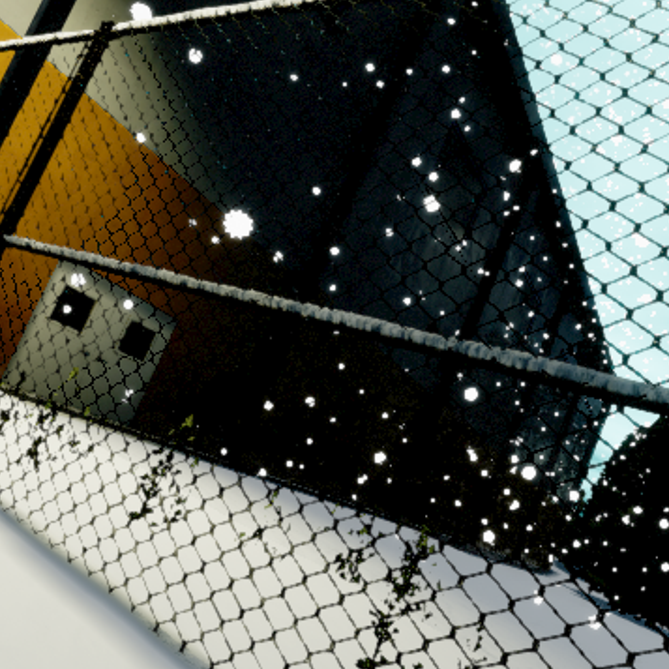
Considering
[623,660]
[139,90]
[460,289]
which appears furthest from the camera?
[460,289]

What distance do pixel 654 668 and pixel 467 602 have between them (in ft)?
14.7

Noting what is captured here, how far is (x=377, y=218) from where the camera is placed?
18.1 metres

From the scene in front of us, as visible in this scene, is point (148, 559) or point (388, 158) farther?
point (388, 158)

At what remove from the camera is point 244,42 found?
13056 mm

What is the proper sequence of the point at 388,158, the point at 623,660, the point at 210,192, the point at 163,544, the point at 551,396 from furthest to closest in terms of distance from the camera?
the point at 551,396, the point at 388,158, the point at 210,192, the point at 623,660, the point at 163,544

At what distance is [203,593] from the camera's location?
290cm

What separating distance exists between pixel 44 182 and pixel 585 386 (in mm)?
10531

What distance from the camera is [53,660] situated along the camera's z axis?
1.65m

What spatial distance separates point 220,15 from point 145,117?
28.5ft

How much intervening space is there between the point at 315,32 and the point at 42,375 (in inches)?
384

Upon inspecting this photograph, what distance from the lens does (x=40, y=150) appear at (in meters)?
4.18

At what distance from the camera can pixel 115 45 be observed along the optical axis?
10892 mm

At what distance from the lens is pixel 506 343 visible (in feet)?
94.2

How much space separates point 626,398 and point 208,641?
1795mm

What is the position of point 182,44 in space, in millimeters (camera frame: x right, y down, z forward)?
(-2830, -5342, 11928)

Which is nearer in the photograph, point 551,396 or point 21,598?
point 21,598

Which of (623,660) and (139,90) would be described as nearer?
(623,660)

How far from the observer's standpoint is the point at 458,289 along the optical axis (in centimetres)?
2331

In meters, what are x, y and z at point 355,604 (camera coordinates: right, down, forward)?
(0.15, 1.95, 4.12)

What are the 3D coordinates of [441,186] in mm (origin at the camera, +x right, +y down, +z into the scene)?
(3612, -4853, 20866)

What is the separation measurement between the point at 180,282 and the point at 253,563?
2176mm

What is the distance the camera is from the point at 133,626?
213 centimetres
